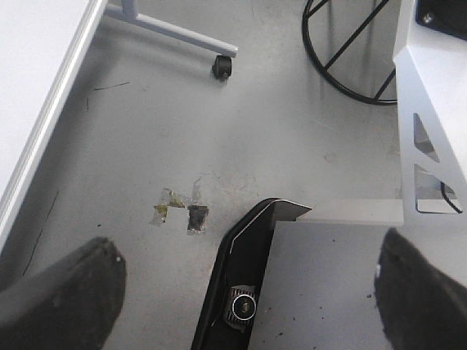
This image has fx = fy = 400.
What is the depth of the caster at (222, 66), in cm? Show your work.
True size ≈ 6.1 cm
Edges: (220, 79), (224, 56)
Apparent size = sqrt((224 - 220)^2 + (79 - 56)^2) = 23 px
Distance from the camera = focal length * true size / apparent size = 400 * 6.1 / 23 = 106.1 cm
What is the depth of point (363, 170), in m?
1.157
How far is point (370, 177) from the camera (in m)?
1.158
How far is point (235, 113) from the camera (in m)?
1.094
